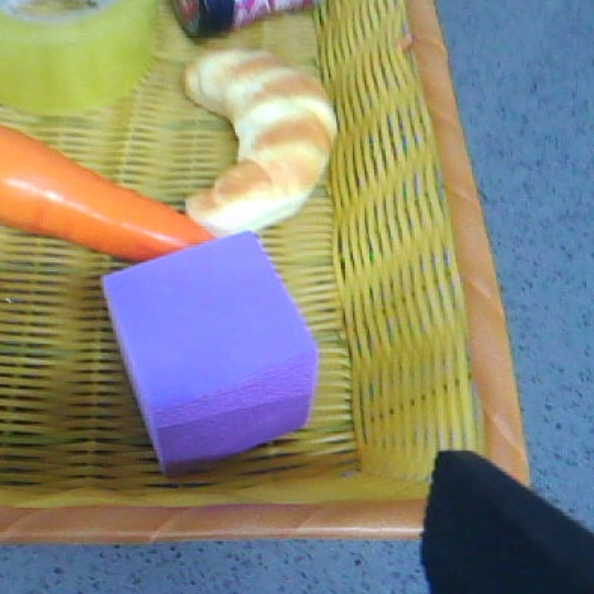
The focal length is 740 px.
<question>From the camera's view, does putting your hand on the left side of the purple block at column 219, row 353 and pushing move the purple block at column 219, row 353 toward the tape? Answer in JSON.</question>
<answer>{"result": "no"}</answer>
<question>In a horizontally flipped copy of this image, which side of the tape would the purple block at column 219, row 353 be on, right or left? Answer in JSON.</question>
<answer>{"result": "left"}</answer>
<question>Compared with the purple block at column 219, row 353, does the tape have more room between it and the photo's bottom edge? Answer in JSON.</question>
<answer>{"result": "yes"}</answer>
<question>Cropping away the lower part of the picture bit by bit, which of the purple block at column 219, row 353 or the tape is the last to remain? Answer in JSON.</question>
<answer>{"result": "the tape"}</answer>
